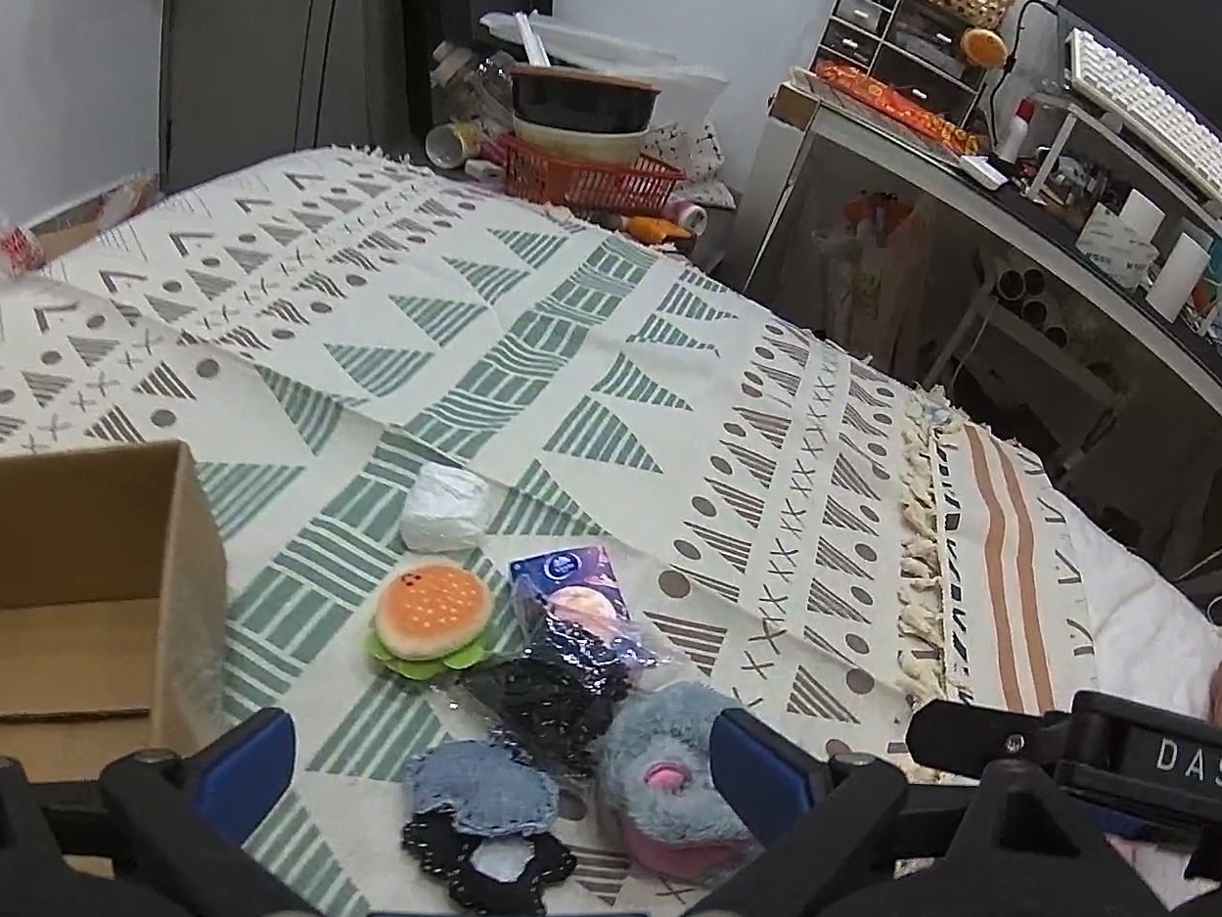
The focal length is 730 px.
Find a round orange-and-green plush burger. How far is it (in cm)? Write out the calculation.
Position in the image: (429, 616)
Edges: (375, 611), (485, 628)
Size in the image = √((485 - 375)² + (628 - 611)²) = 111 px
Real size ≈ 5.0 cm
Depth = focal length · real size / size in the image = 730 · 5.0 / 111 = 32.9 cm
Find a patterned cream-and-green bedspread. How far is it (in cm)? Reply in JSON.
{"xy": [513, 332], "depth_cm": 54.3}
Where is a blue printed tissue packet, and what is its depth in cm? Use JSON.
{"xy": [571, 591], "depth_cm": 35.6}
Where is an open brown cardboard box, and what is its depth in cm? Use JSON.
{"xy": [23, 616], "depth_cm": 30.9}
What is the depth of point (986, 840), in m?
0.07
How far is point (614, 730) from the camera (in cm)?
28.6
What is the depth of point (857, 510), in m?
0.49
